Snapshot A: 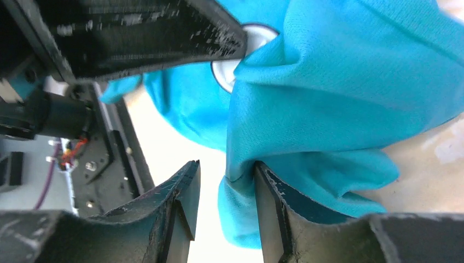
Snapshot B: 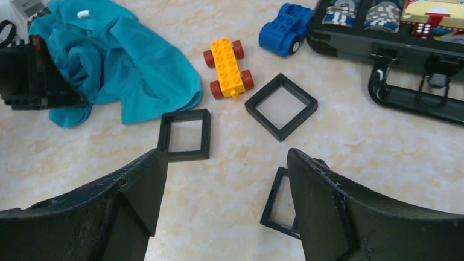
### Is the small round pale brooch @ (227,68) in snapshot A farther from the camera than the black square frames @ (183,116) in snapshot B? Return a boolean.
false

